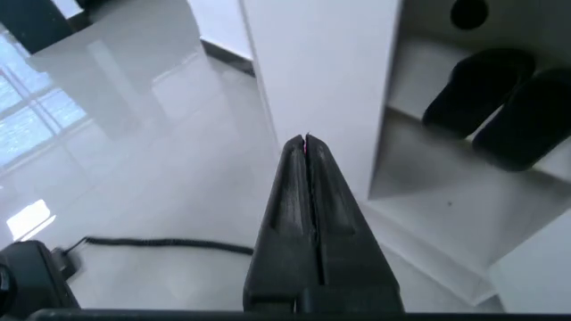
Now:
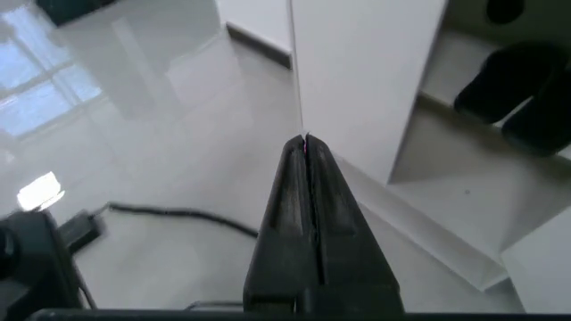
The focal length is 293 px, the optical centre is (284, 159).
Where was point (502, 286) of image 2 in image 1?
[492, 302]
